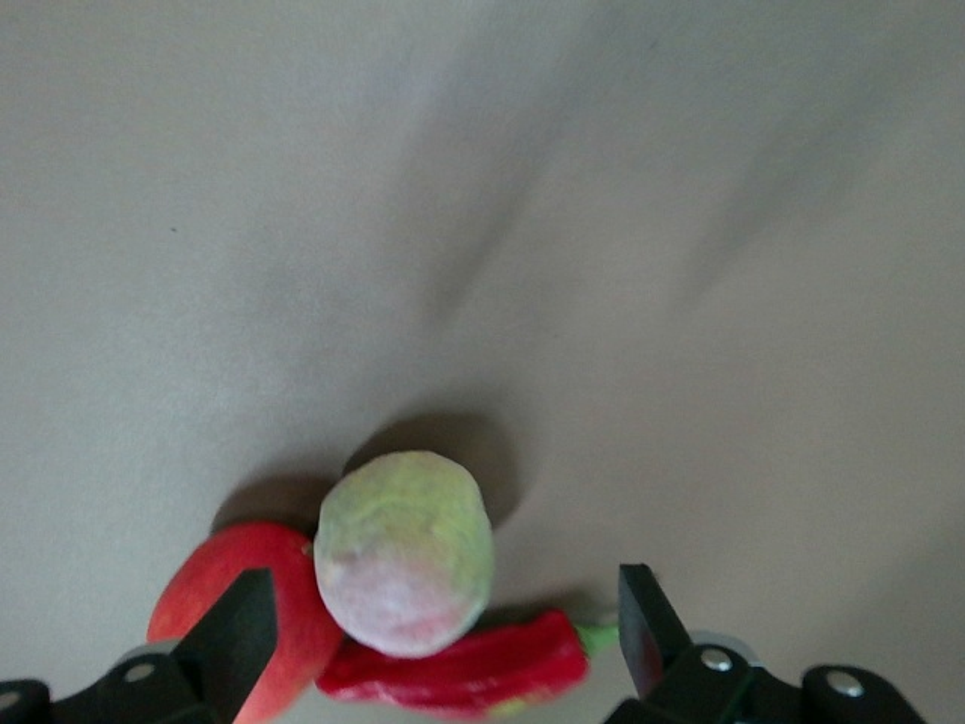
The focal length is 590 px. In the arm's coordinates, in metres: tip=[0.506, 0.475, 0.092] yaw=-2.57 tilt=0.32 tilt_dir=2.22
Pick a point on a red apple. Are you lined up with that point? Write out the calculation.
Red apple: pixel (226, 557)
Where the gripper would land: (452, 413)
Error right in the picture ~ -0.089 m
Error up in the picture ~ -0.041 m
Picture right, in the arm's axes = (cos(yaw), sin(yaw)) = (cos(-2.57), sin(-2.57)) = (-0.841, -0.541)
Picture up, in the arm's axes = (-sin(yaw), cos(yaw)) = (0.541, -0.841)
Move = error right * picture right + error up * picture up = -0.089 * (-0.841, -0.541) + (-0.041) * (0.541, -0.841) = (0.053, 0.083) m
Goal = tip + move = (0.506, 0.475) + (0.053, 0.083) = (0.559, 0.558) m
Length of the move = sqrt(0.053**2 + 0.083**2) = 0.098 m
Lined up (within 0.02 m)? 0.098 >= 0.02, so no
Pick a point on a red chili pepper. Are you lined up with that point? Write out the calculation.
Red chili pepper: pixel (468, 670)
Where the gripper would land: (452, 413)
Error right in the picture ~ 0.004 m
Error up in the picture ~ -0.136 m
Picture right, in the arm's axes = (cos(yaw), sin(yaw)) = (cos(-2.57), sin(-2.57)) = (-0.841, -0.541)
Picture up, in the arm's axes = (-sin(yaw), cos(yaw)) = (0.541, -0.841)
Move = error right * picture right + error up * picture up = 0.004 * (-0.841, -0.541) + (-0.136) * (0.541, -0.841) = (-0.077, 0.112) m
Goal = tip + move = (0.506, 0.475) + (-0.077, 0.112) = (0.429, 0.587) m
Length of the move = sqrt((-0.077)**2 + 0.112**2) = 0.136 m
Lined up (within 0.02 m)? 0.136 >= 0.02, so no
